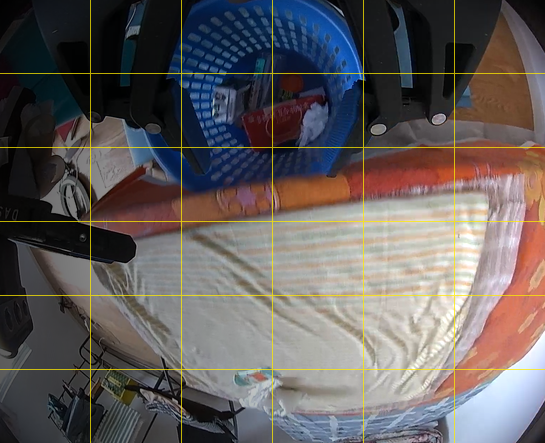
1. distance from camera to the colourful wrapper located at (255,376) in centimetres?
30.3 cm
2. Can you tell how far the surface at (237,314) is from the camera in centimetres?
23.7 cm
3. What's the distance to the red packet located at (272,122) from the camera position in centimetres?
35.3 cm
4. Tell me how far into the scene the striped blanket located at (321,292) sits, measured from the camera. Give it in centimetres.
19.6 cm
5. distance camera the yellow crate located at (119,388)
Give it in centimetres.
118.4 cm
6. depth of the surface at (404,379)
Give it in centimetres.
24.2 cm
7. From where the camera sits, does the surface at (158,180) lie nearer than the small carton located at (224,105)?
No
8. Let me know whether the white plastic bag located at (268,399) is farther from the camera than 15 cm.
Yes
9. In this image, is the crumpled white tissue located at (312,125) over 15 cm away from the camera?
Yes
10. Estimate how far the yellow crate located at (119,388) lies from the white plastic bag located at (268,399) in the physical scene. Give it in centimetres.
206.6 cm
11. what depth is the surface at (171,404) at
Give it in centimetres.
70.7 cm
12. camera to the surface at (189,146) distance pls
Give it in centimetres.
8.6 cm
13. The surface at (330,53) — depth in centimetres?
20.3 cm
